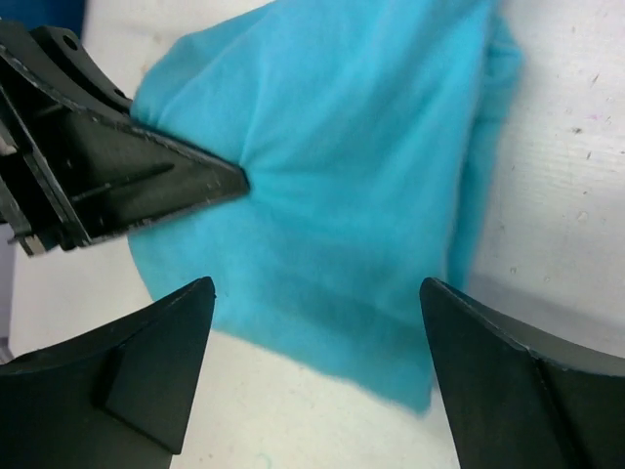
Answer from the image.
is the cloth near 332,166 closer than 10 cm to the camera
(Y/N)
N
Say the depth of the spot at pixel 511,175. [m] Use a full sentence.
The spot at pixel 511,175 is at a depth of 0.173 m.
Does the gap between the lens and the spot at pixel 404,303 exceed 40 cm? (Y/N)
N
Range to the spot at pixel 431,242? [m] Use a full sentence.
The distance from the camera to the spot at pixel 431,242 is 0.171 m.
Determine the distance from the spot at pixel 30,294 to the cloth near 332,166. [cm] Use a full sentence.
The distance from the spot at pixel 30,294 to the cloth near 332,166 is 57.9 cm.
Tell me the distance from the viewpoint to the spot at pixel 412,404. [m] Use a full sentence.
The spot at pixel 412,404 has a depth from the camera of 0.192 m.
